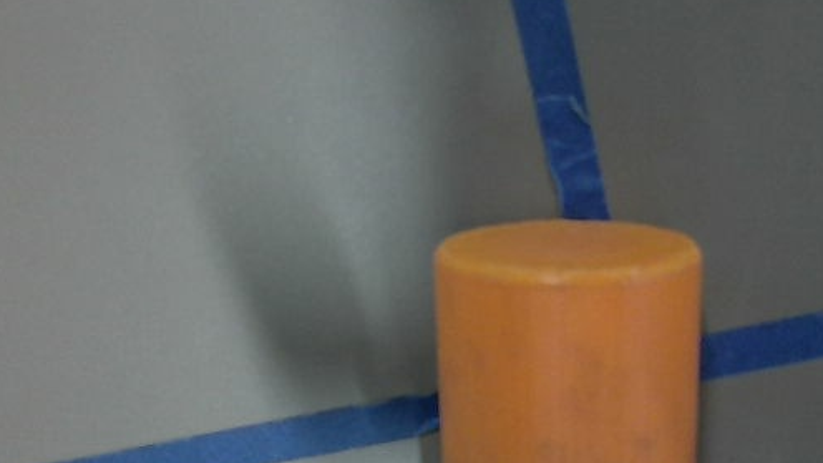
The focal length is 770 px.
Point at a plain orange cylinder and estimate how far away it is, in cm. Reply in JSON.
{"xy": [569, 317], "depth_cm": 12.2}
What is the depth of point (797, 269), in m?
0.160
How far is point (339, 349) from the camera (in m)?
0.170
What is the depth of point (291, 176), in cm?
16.3
